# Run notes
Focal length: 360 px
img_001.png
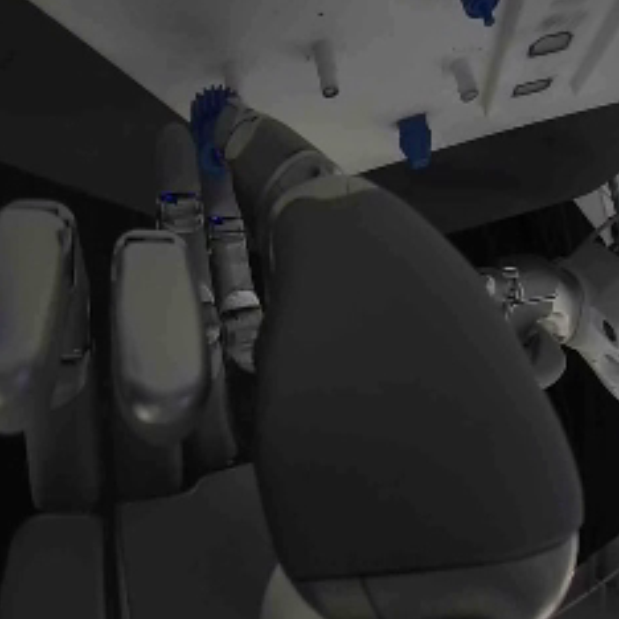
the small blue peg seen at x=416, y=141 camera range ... 0.196 meters
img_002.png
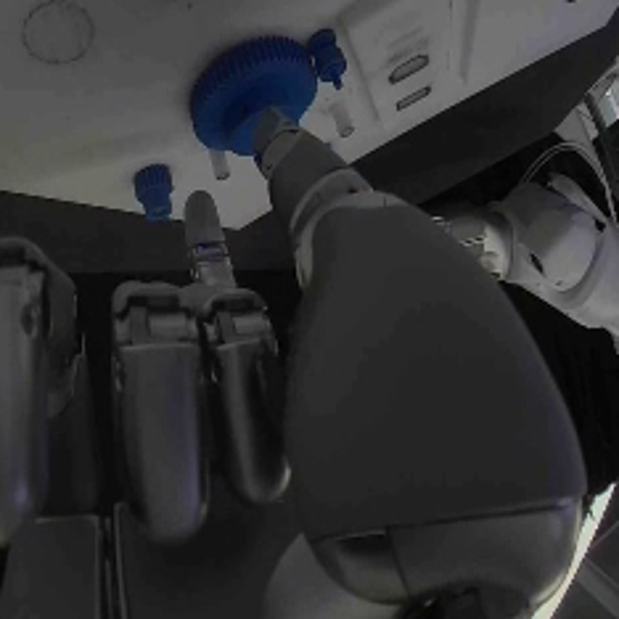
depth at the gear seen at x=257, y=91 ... 0.133 meters
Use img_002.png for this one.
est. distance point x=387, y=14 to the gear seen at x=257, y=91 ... 0.061 meters
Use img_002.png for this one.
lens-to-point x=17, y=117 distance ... 0.096 meters
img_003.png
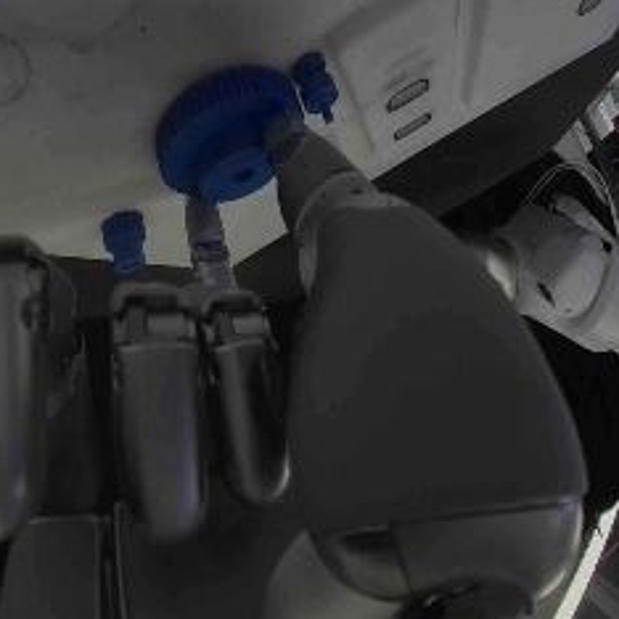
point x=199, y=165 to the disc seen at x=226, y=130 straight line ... 0.016 meters
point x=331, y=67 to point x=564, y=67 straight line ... 0.242 meters
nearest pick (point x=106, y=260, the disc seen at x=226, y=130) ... the disc seen at x=226, y=130
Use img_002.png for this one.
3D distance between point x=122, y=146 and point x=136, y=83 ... 0.038 meters
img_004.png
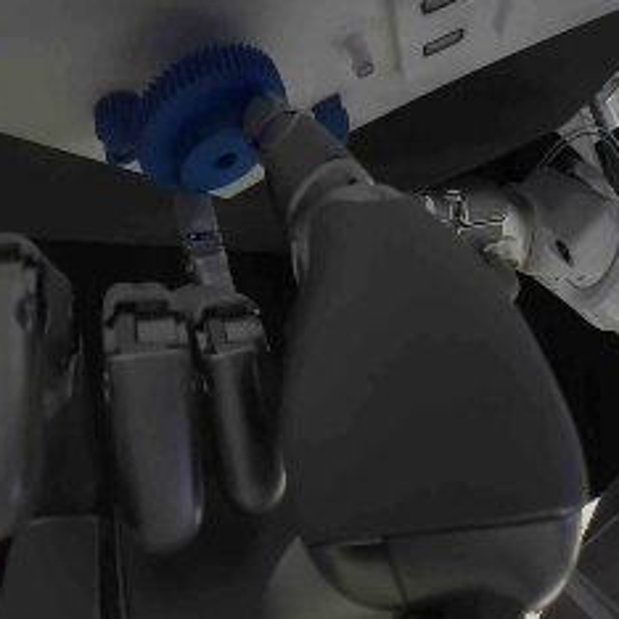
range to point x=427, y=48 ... 0.163 meters
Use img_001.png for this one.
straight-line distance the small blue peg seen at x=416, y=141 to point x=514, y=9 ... 0.090 meters
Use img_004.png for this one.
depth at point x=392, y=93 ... 0.220 meters
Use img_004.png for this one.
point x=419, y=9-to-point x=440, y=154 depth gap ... 0.289 meters
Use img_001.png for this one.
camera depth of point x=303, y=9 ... 0.110 meters
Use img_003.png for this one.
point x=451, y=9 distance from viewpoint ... 0.108 meters
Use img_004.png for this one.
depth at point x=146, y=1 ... 0.090 meters
